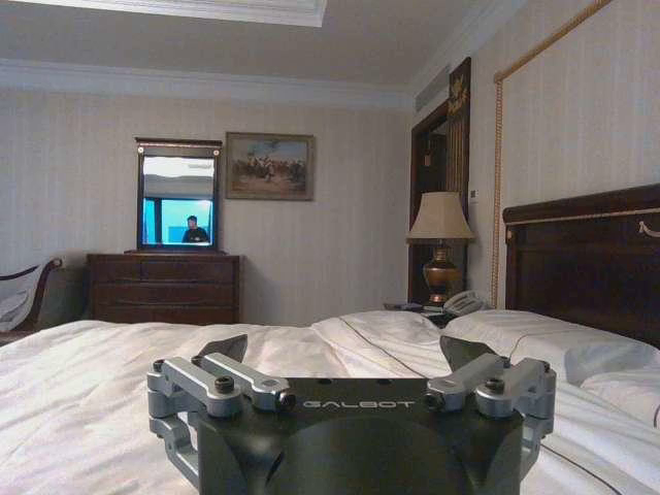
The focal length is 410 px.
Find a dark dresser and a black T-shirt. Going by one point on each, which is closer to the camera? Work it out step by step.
Dark dresser: pixel (182, 288), depth ≈ 315.5 cm
Black T-shirt: pixel (193, 234), depth ≈ 363.0 cm
Compare the depths: 315.5 < 363.0
Closer: dark dresser
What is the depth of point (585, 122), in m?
1.668
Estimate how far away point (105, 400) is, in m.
0.890
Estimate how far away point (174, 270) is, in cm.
314.5
